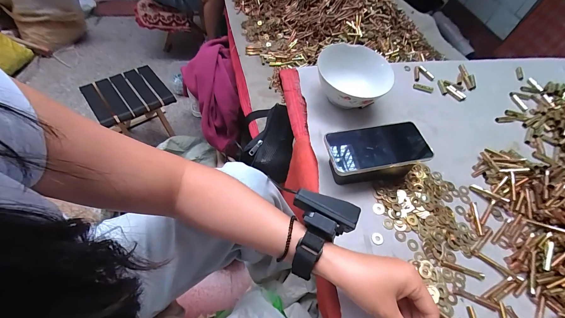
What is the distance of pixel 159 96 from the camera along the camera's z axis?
3.234 feet

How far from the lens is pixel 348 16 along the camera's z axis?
0.862m

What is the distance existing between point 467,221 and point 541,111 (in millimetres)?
389

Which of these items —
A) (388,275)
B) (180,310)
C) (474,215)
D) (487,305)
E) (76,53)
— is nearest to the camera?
(388,275)

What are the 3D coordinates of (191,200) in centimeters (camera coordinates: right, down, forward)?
(-9.9, 4.6, 27.3)

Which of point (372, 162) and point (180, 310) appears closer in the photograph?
point (372, 162)

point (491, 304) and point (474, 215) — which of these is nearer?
point (491, 304)

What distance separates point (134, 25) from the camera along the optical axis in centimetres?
153.3

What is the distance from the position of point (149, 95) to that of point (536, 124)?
3.839 ft

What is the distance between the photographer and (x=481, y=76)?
0.610 metres

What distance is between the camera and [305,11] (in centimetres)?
101.1

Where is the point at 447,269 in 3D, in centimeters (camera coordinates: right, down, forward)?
(23.6, 15.8, 35.7)

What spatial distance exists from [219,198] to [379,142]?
0.872ft

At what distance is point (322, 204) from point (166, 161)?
0.171 meters

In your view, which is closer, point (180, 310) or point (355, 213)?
point (355, 213)

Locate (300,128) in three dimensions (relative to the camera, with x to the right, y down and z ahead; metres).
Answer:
(0.035, -0.059, 0.483)

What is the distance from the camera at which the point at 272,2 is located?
1.050 meters

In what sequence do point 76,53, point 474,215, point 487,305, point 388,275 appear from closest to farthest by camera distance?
point 388,275, point 487,305, point 474,215, point 76,53

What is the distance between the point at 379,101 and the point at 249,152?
0.310 meters

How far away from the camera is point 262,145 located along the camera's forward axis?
0.597 m

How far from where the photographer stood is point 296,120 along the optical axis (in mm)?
495

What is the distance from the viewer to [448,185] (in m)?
0.435

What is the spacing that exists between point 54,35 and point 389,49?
173.0 cm
